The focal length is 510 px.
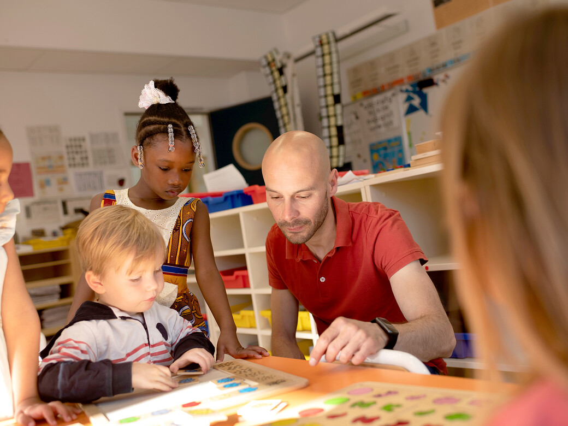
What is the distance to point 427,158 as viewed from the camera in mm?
1993

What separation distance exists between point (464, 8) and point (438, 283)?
2836mm

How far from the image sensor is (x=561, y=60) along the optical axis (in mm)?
369

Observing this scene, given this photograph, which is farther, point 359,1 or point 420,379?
point 359,1

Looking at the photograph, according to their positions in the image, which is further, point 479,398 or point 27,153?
point 27,153

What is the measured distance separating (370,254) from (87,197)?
13.1ft

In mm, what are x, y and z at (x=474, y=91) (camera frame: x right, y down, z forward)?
(148, -94, 395)

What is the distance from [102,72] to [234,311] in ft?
10.4

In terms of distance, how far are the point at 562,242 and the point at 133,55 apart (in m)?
4.76

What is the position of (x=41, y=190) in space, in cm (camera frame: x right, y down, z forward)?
(-220, -21, 462)

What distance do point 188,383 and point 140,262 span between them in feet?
0.96

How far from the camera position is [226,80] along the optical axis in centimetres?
580

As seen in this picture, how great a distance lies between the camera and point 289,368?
1013 millimetres

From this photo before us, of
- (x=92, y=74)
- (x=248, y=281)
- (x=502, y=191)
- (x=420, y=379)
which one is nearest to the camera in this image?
(x=502, y=191)

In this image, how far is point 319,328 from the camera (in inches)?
65.5

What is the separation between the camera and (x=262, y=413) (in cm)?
76

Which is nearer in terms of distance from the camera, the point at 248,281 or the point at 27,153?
the point at 248,281

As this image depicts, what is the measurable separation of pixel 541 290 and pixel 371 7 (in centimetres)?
476

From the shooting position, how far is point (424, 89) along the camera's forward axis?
4320 mm

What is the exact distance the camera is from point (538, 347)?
1.19 feet

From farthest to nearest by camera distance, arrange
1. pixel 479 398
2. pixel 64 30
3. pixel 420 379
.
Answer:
pixel 64 30 > pixel 420 379 > pixel 479 398

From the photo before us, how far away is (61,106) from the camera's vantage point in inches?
188

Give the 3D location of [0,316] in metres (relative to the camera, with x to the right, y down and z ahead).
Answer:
(-0.55, 0.20, 0.99)
